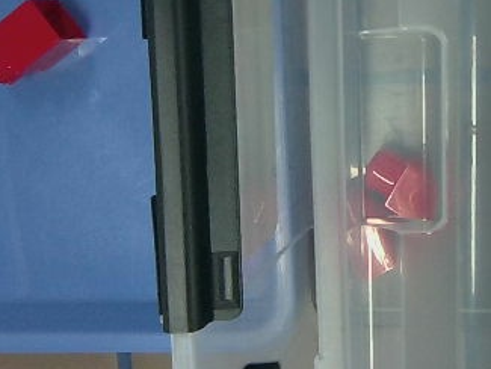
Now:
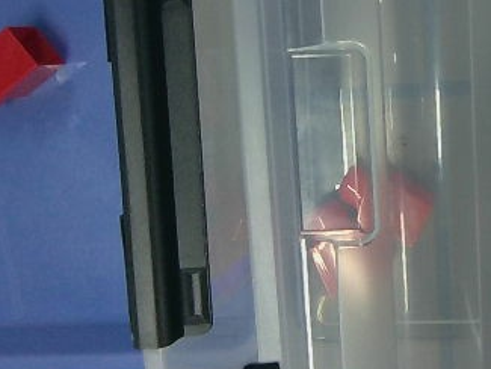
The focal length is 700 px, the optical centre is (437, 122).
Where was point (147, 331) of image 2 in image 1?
[177, 315]
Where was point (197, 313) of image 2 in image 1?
[227, 298]
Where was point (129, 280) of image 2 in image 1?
[159, 263]
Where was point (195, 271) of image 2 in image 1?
[227, 255]
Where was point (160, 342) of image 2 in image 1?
[190, 327]
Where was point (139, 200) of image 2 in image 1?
[173, 181]
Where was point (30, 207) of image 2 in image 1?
[48, 183]
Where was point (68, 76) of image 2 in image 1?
[90, 51]
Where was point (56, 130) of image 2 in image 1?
[76, 106]
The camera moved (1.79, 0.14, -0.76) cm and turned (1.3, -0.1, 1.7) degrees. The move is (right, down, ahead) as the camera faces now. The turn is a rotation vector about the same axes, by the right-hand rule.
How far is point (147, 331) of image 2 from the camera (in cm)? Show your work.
In image 1: (177, 315)
Lens distortion: small
Without the rotation = (177, 315) rotated by (-1.3, 0.1, -1.7) degrees = (183, 340)
Shift in x = 183 − 147 = 36 px
Pixels from centre = 183 − 437 = -254 px
Depth = (focal length × move right − pixels from centre × move ahead) / shift = (700 × 1.79 − (-254) × (-0.76)) / 36 = (1253 − 193.04) / 36 = 1059.96 / 36 = 29.4 cm
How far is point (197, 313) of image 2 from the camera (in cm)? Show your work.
In image 1: (227, 298)
Lens distortion: small
Without the rotation = (227, 298) rotated by (-1.3, 0.1, -1.7) degrees = (233, 321)
Shift in x = 233 − 197 = 36 px
Pixels from centre = 233 − 437 = -204 px
Depth = (focal length × move right − pixels from centre × move ahead) / shift = (700 × 1.79 − (-204) × (-0.76)) / 36 = (1253 − 155.04) / 36 = 1097.96 / 36 = 30.5 cm
